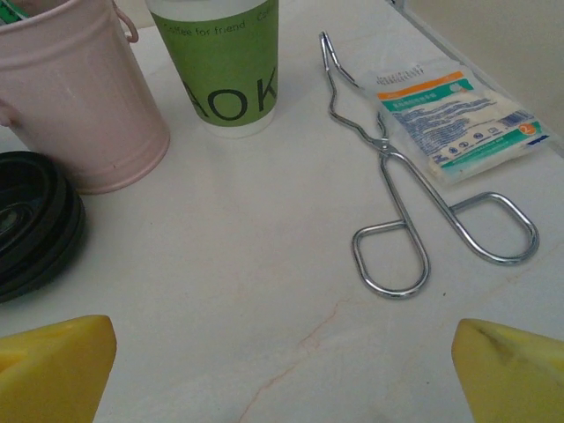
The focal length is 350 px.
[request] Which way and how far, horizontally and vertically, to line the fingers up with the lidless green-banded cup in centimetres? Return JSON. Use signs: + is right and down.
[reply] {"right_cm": -3.6, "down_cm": -7.0}
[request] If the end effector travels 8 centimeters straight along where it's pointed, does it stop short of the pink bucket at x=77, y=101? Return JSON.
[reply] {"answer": true}
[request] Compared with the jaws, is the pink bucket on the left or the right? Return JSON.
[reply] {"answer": "left"}
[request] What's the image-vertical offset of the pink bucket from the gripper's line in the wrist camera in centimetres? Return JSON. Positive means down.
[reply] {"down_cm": -4.1}
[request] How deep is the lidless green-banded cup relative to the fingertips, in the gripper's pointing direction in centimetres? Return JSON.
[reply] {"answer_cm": 15.2}
